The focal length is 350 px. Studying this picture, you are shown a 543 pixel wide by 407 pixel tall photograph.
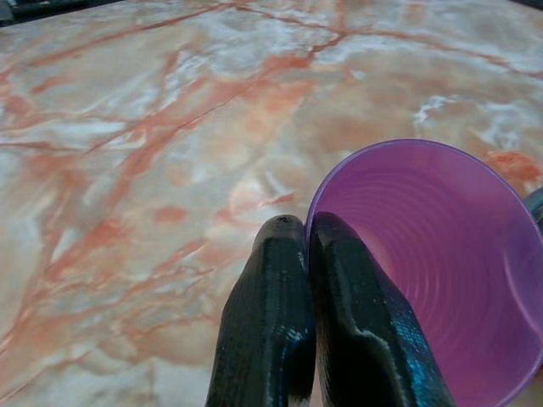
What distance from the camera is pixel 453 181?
4.65 inches

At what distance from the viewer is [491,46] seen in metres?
0.452

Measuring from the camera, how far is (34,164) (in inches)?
13.30

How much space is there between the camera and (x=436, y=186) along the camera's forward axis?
0.124 meters

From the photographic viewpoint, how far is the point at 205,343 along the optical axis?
216mm

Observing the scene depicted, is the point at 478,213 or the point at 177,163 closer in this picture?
the point at 478,213

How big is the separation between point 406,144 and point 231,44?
43.5 cm

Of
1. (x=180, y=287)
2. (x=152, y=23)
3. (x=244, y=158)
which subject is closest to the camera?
(x=180, y=287)

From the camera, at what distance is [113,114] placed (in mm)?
386

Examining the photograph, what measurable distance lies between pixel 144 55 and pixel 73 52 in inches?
4.48

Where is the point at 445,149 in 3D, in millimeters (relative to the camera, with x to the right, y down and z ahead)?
(55, -17, 110)

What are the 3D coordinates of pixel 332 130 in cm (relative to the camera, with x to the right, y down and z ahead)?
(6.0, -7.4, 34.6)

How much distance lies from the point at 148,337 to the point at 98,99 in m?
0.310

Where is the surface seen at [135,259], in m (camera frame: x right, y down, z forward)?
(-0.103, 0.041, 0.259)

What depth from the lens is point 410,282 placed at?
0.148 meters

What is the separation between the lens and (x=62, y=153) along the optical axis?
0.347 m

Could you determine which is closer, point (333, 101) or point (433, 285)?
point (433, 285)

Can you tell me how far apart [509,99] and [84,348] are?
453 millimetres

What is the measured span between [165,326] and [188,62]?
355 millimetres

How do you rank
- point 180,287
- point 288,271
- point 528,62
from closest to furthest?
point 288,271 → point 180,287 → point 528,62

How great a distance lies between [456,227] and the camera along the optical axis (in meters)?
0.128

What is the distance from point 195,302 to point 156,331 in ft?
0.099

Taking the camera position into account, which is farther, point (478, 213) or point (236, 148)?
point (236, 148)
